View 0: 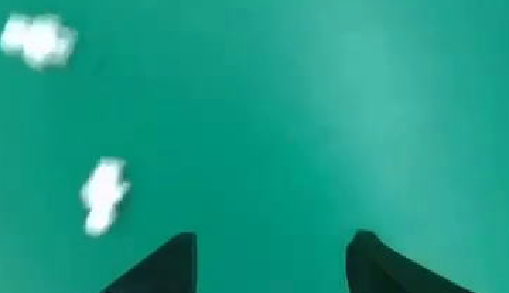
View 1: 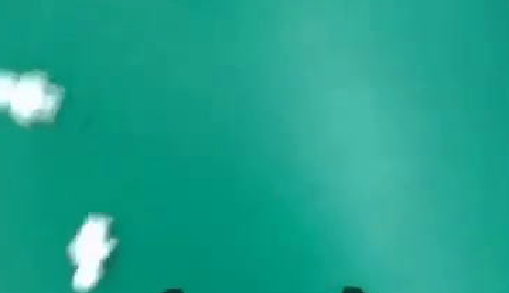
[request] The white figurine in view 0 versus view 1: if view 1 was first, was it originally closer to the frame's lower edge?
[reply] yes
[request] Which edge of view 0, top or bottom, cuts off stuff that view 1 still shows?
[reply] top
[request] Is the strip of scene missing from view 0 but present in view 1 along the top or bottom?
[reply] top
